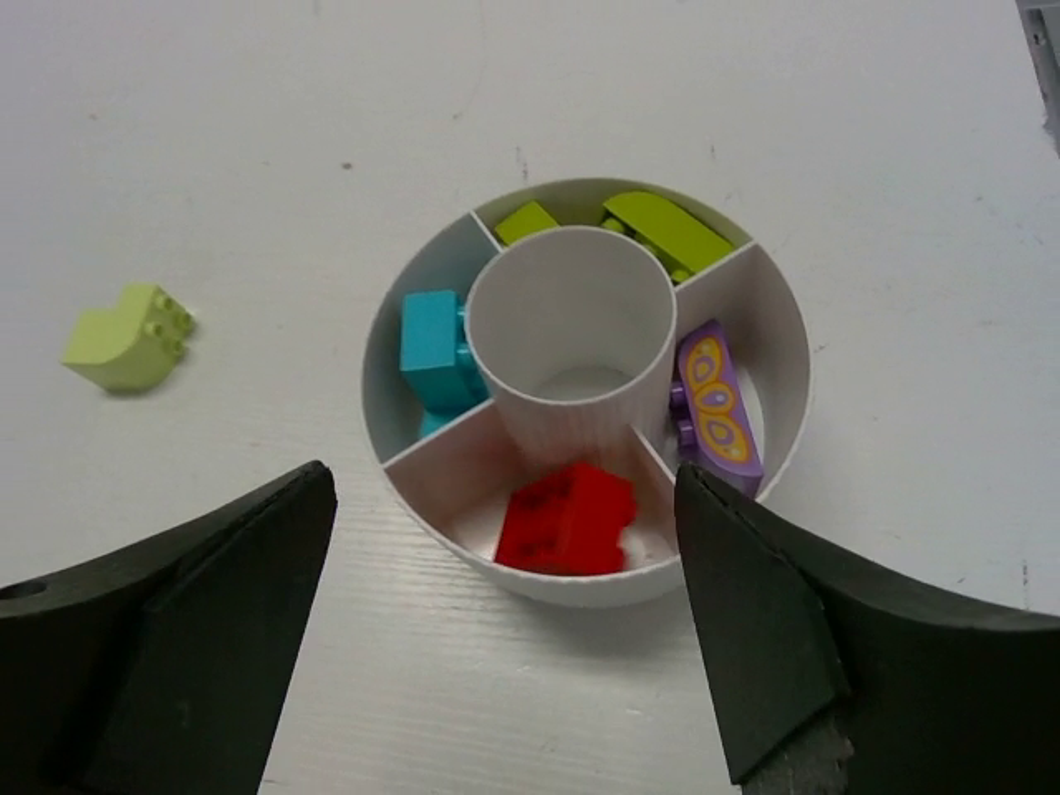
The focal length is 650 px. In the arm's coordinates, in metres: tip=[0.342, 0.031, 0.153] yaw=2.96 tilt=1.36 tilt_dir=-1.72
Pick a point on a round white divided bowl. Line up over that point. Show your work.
Round white divided bowl: pixel (572, 315)
Where the gripper would land: (539, 547)
Error right in the picture ≈ 0.013 m
Error up in the picture ≈ 0.081 m
Picture right, in the arm's axes = (cos(yaw), sin(yaw)) = (cos(2.96), sin(2.96)) = (-0.984, 0.181)
Picture up, in the arm's axes = (-sin(yaw), cos(yaw)) = (-0.181, -0.984)
Move = error right * picture right + error up * picture up = 0.013 * (-0.984, 0.181) + 0.081 * (-0.181, -0.984) = (-0.027, -0.077) m
New position = tip + move = (0.342, 0.031) + (-0.027, -0.077) = (0.315, -0.046) m
Distance to move = sqrt((-0.027)^2 + (-0.077)^2) = 0.082 m
Already lined up (within 0.02 m)? 0.082 >= 0.02, so no
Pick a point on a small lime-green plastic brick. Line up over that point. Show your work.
Small lime-green plastic brick: pixel (126, 346)
Where the gripper would land: (539, 547)
Error right in the picture ≈ -0.214 m
Error up in the picture ≈ 0.118 m
Picture right, in the arm's axes = (cos(yaw), sin(yaw)) = (cos(2.96), sin(2.96)) = (-0.984, 0.181)
Picture up, in the arm's axes = (-sin(yaw), cos(yaw)) = (-0.181, -0.984)
Move = error right * picture right + error up * picture up = -0.214 * (-0.984, 0.181) + 0.118 * (-0.181, -0.984) = (0.189, -0.155) m
New position = tip + move = (0.342, 0.031) + (0.189, -0.155) = (0.531, -0.124) m
Distance to move = sqrt(0.189^2 + (-0.155)^2) = 0.244 m
Already lined up (within 0.02 m)? 0.244 >= 0.02, so no
